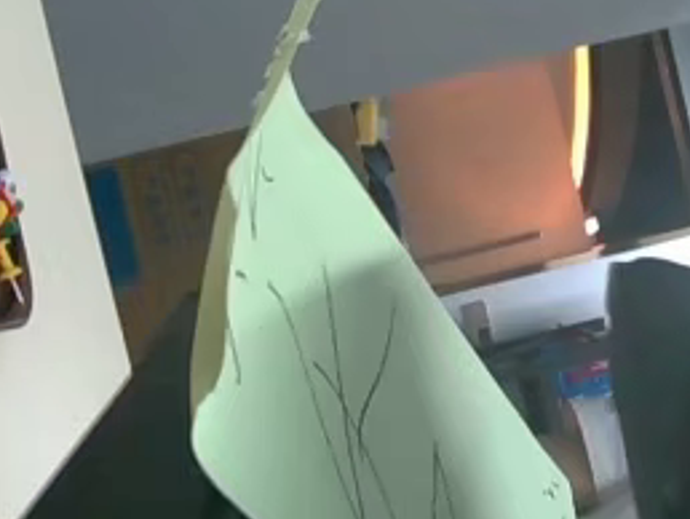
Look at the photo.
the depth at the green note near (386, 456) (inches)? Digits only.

3.6

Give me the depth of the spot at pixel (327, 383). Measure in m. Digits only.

0.084

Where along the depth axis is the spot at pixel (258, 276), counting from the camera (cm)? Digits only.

8.0

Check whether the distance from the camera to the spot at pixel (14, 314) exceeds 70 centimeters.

nope

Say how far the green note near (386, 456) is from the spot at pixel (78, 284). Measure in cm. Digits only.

40.8

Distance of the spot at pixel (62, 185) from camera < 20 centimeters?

nope

